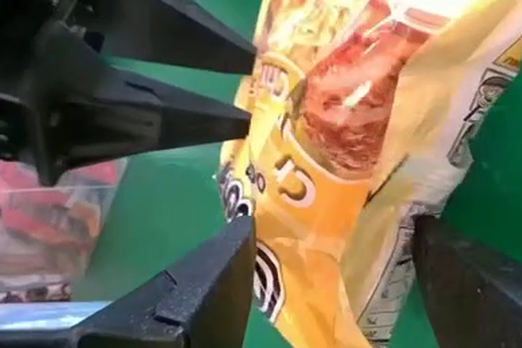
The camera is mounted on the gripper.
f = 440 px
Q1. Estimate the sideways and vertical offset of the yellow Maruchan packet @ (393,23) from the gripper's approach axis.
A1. 1 centimeter to the right, then 5 centimeters up

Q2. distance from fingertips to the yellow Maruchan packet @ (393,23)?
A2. 5 centimeters

